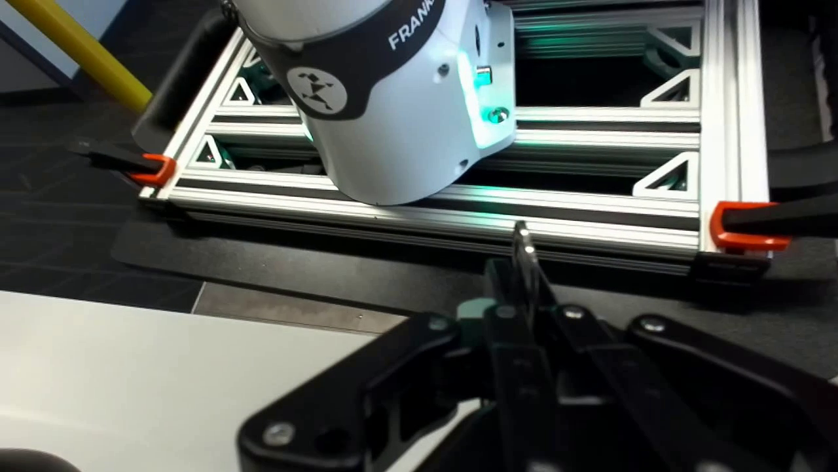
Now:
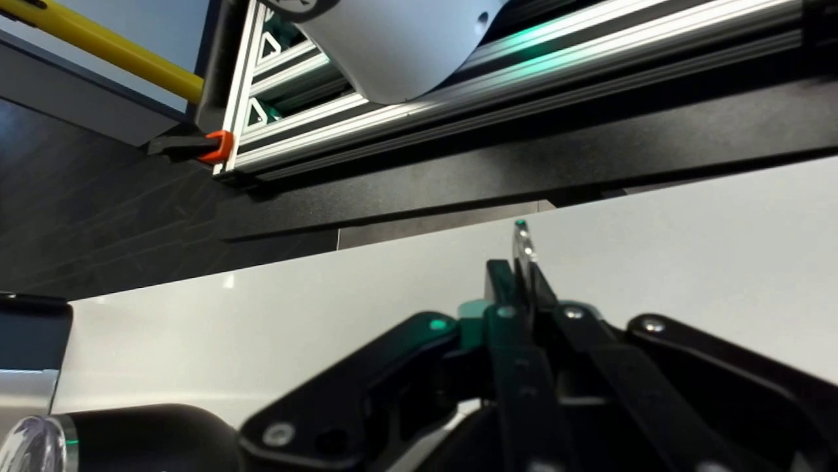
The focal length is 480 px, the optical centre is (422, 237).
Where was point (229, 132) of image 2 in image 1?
[172, 160]
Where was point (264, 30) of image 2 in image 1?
[240, 74]
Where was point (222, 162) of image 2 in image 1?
[155, 187]
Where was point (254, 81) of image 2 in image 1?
[215, 120]
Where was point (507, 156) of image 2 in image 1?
[450, 281]
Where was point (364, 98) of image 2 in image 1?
[334, 185]
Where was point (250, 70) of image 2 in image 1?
[213, 107]
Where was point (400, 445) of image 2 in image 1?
on the gripper
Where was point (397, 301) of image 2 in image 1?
hidden
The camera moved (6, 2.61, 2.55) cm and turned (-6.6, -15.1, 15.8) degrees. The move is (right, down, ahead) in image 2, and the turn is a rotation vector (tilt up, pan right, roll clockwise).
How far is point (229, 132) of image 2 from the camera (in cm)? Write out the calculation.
Same point in image 1: (172, 160)
Lens distortion: small
Without the rotation = (172, 160) rotated by (6.6, 15.1, -15.8) degrees = (295, 162)
Shift in x = 295 - 229 = 66 px
Pixels from centre = 295 - 422 = -127 px
Depth = (focal length * move right - pixels from centre * move ahead) / shift = (480 * 6 - (-127) * 2.55) / 66 = (2880 - (-323.85)) / 66 = 3203.85 / 66 = 48.5 cm
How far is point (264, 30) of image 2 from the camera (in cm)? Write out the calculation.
Same point in image 1: (240, 74)
Lens distortion: small
Without the rotation = (240, 74) rotated by (6.6, 15.1, -15.8) degrees = (326, 63)
Shift in x = 326 - 264 = 62 px
Pixels from centre = 326 - 422 = -96 px
Depth = (focal length * move right - pixels from centre * move ahead) / shift = (480 * 6 - (-96) * 2.55) / 62 = (2880 - (-244.8)) / 62 = 3124.8 / 62 = 50.4 cm
